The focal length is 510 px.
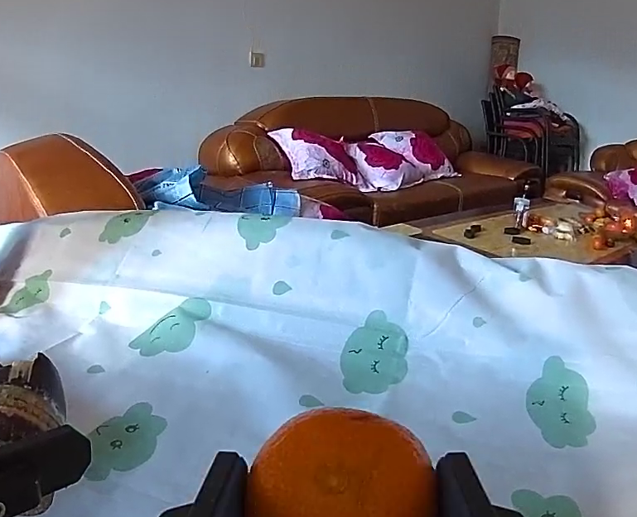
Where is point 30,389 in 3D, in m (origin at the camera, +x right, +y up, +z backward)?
(-0.094, -0.039, -0.142)

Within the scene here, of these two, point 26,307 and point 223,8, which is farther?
point 223,8

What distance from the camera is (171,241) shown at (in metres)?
0.41

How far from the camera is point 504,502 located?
0.646 feet

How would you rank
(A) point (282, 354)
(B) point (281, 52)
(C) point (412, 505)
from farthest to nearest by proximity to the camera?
(B) point (281, 52)
(A) point (282, 354)
(C) point (412, 505)

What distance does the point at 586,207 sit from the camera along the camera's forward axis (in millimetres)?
2245

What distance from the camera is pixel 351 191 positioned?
2345 millimetres

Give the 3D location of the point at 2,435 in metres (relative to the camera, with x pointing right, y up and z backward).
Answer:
(-0.093, -0.048, -0.121)

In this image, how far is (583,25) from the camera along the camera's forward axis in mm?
3529

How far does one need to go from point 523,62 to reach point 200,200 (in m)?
3.75

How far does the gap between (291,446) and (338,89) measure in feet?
11.06

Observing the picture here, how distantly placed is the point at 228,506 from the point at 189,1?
2906mm

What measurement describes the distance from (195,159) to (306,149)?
69.6 centimetres

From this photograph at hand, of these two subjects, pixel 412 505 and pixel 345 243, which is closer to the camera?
pixel 412 505

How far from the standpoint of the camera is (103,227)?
43.7 cm

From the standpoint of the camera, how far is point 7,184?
1.32 meters

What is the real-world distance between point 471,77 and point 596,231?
2789mm

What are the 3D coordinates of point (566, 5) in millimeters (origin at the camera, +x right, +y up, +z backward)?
(2049, 2254, -3601)

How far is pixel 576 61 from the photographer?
3.66 metres

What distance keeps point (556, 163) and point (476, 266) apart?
3823mm

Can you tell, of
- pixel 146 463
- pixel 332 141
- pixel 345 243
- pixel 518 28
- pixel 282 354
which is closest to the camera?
pixel 146 463

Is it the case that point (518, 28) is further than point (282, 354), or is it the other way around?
point (518, 28)

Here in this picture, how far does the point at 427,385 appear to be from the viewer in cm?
29.3
